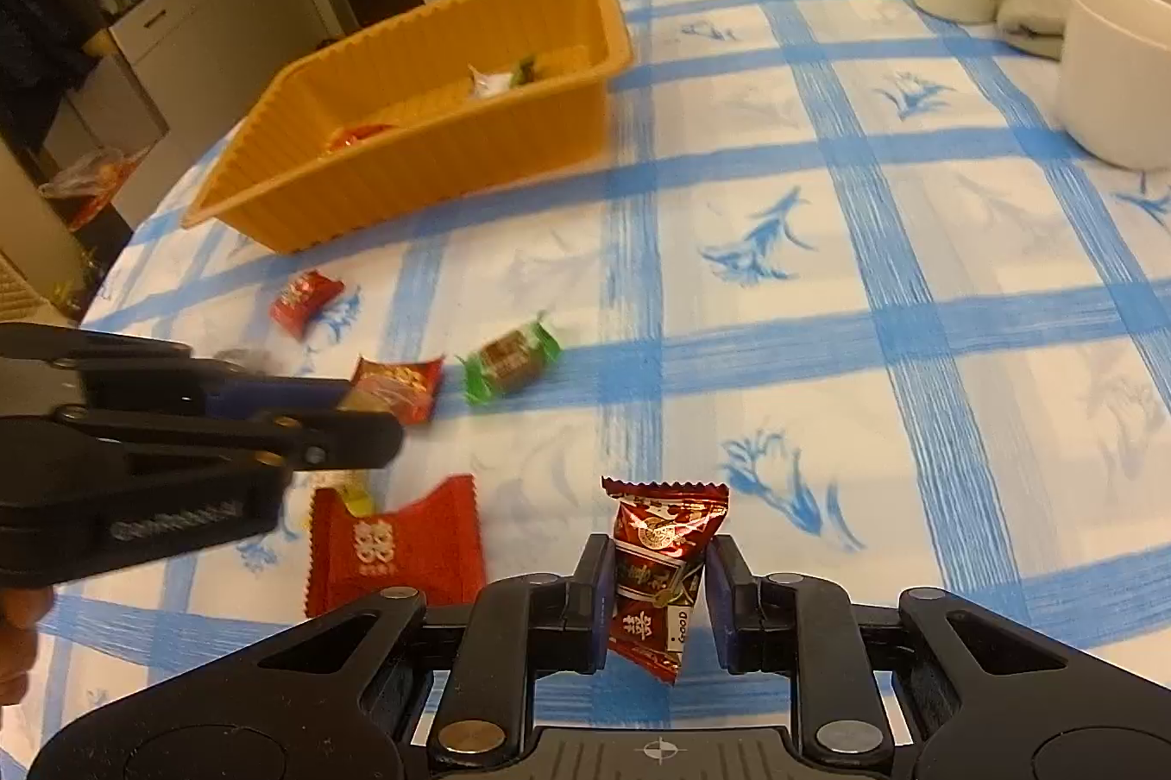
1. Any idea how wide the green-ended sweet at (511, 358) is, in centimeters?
2.4 centimeters
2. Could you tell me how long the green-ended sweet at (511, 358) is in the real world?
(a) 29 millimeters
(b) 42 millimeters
b
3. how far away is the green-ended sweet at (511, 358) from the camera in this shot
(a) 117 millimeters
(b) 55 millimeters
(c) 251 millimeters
c
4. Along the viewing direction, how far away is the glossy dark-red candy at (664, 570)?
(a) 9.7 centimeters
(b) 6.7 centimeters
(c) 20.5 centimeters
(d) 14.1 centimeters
d
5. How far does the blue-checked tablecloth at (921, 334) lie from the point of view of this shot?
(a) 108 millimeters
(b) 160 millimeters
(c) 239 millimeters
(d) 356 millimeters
c
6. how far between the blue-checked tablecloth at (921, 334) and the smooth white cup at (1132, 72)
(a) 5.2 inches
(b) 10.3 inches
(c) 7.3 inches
c
